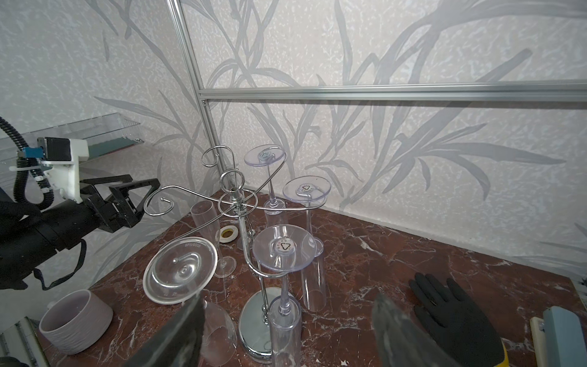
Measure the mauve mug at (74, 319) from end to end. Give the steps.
Actual span: about 12.6 cm
Edge pixels: (57, 302), (96, 340)
Apparent span = sqrt((96 - 57)^2 + (340 - 302)^2) = 54 px
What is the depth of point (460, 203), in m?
0.566
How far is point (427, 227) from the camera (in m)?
0.644
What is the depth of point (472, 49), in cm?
42.1
